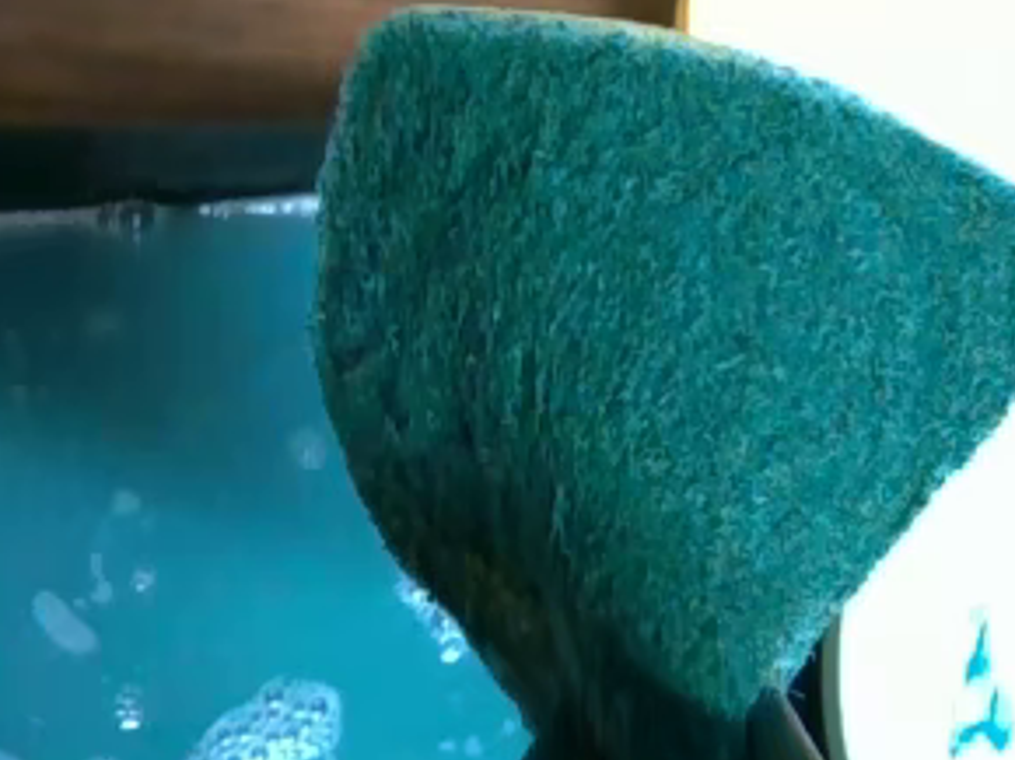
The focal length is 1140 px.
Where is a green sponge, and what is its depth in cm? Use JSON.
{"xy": [698, 313], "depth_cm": 8.7}
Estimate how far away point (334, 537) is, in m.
0.269
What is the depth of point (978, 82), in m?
0.416
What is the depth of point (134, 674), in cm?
24.0
